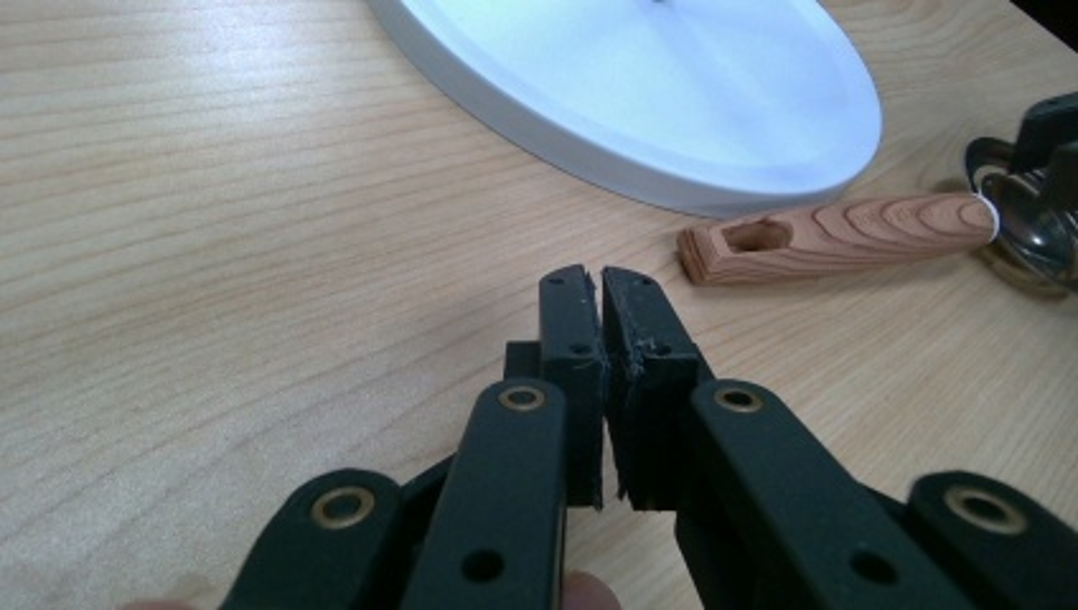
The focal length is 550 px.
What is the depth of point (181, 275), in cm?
10.2
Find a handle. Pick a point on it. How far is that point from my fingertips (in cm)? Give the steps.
Where the fingertips would meet: at (588, 314), depth ≈ 11.2 cm
Handle: at (847, 235), depth ≈ 15.1 cm
Ahead = object depth − fingertip depth = 15.1 − 11.2 = 3.9 cm
Right of the fingertips ≈ 7.5 cm
Down from the fingertips ≈ -2.1 cm
Straight-line distance = √(ahead² + right² + down²) = √(3.9² + 7.5² + (-2.1)²) = 8.7 cm
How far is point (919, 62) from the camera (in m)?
0.295
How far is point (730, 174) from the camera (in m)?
0.158
